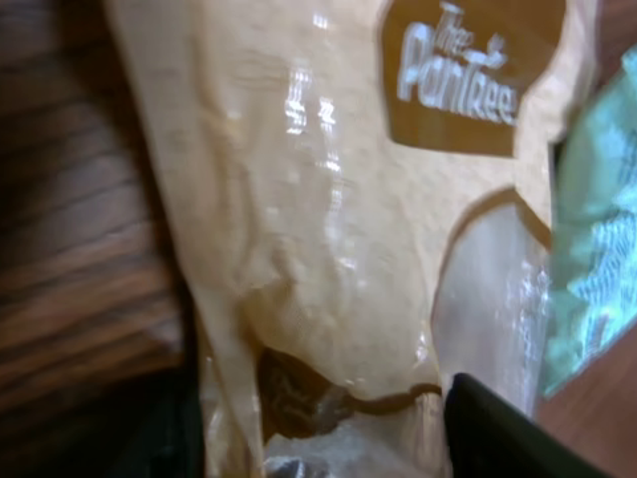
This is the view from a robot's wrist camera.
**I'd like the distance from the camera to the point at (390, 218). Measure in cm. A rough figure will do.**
11 centimetres.

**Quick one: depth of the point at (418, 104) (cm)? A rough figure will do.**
11 centimetres.

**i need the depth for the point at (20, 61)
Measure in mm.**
65 millimetres.

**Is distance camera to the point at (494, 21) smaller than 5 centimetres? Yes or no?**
No.

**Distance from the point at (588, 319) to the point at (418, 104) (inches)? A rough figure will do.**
4 inches.

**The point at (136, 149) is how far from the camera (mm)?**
78 millimetres.

